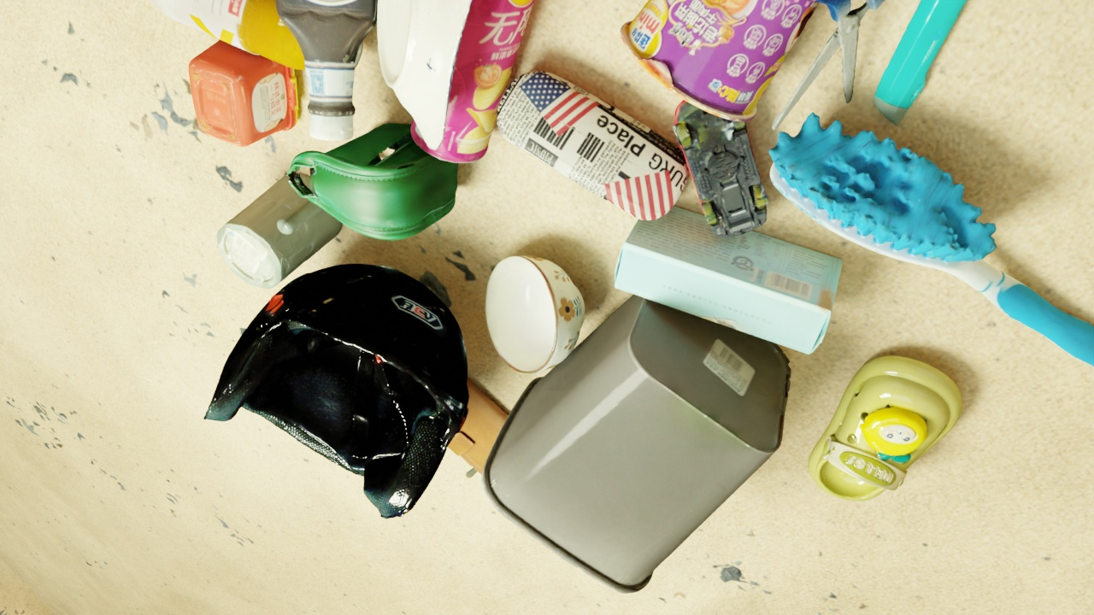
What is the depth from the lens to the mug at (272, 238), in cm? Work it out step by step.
Edges: (232, 271), (314, 203)
Physical size across the view: about 10.9 cm
Size in the image = sqrt((314 - 232)^2 + (271 - 203)^2) = 107 px
Focal length: about 780 px
Depth = focal length * physical size / size in the image = 780 * 10.9 / 107 = 79.5 cm
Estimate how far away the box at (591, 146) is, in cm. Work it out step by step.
Edges: (506, 91), (680, 195)
Physical size across the view: about 16.1 cm
Size in the image = sqrt((680 - 506)^2 + (195 - 91)^2) = 203 px
Depth = focal length * physical size / size in the image = 780 * 16.1 / 203 = 61.9 cm
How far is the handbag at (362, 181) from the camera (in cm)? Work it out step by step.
Edges: (288, 179), (457, 179)
Physical size across the view: about 15.1 cm
Size in the image = 457 - 288 = 169 px
Depth = focal length * physical size / size in the image = 780 * 15.1 / 169 = 69.7 cm
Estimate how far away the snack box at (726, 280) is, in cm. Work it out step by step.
Edges: (623, 244), (831, 314)
Physical size across the view: about 18.2 cm
Size in the image = sqrt((831 - 623)^2 + (314 - 244)^2) = 219 px
Depth = focal length * physical size / size in the image = 780 * 18.2 / 219 = 64.8 cm
